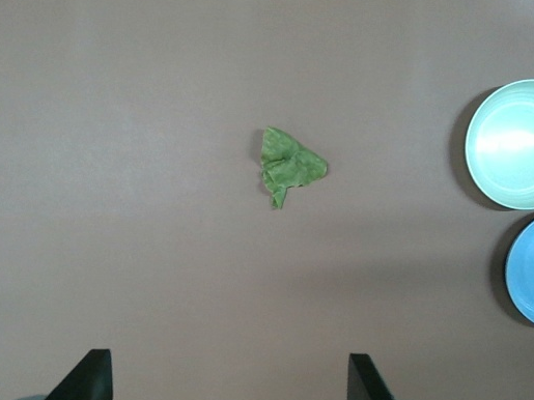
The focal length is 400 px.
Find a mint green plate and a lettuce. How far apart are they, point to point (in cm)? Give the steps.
Mint green plate: pixel (527, 143), depth ≈ 63.1 cm
Lettuce: pixel (290, 165), depth ≈ 62.0 cm
Offset across the image ≈ 37.8 cm
Depth offset = 63.1 - 62.0 = 1.1 cm
Total distance = sqrt(offset across the image^2 + depth offset^2) = sqrt(37.8^2 + 1.1^2) = 37.8 cm
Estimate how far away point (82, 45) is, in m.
0.62
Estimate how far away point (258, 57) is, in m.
0.62
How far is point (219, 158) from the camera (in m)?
0.63
